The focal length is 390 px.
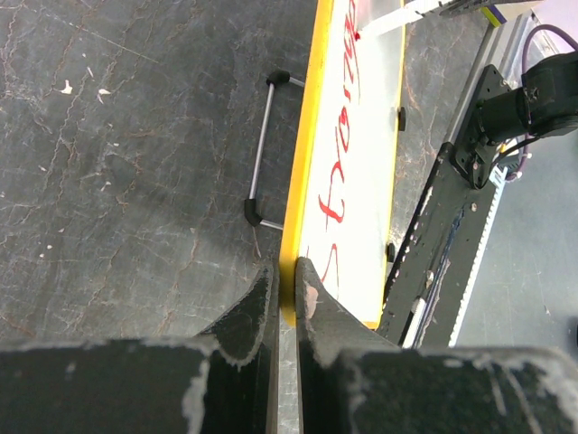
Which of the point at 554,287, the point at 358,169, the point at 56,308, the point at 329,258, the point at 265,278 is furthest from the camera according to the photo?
the point at 554,287

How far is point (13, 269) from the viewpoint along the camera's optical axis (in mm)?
262

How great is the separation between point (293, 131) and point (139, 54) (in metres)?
0.15

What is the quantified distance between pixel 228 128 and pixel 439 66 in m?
0.34

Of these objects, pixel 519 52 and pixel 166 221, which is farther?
pixel 519 52

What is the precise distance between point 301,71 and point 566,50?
633 millimetres

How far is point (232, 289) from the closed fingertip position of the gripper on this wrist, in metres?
0.20

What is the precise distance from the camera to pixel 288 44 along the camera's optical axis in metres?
0.40

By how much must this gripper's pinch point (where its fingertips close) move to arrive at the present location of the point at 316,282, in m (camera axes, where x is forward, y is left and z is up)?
(-0.034, -0.009, 0.000)

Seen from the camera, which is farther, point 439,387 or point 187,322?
point 187,322

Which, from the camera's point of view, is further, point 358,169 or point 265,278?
point 358,169

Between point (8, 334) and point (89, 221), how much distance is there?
0.09 m

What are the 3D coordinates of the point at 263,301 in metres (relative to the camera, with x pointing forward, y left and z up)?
(0.099, 0.007, -0.021)

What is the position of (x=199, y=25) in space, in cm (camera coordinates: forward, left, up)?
(35.3, 8.2, 17.3)

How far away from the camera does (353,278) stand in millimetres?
249

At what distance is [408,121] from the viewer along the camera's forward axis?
0.48m

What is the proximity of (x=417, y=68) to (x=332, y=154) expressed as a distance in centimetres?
39.6

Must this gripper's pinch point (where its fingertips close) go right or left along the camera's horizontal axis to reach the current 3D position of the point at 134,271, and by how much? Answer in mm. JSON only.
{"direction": "left", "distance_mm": 119}

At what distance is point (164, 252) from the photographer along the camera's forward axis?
1.030ft

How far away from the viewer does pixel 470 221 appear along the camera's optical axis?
51.9 cm

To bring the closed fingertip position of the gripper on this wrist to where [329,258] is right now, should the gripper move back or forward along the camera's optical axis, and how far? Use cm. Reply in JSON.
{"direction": "forward", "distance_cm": 3.3}

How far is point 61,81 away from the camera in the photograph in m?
0.29

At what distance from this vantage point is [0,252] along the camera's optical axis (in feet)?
0.85

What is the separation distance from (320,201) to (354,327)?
0.09 m

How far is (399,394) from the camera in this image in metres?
0.03

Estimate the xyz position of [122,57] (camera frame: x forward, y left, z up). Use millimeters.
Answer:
(315, 135, 129)

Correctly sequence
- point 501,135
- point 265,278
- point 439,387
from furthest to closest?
point 501,135 > point 265,278 > point 439,387
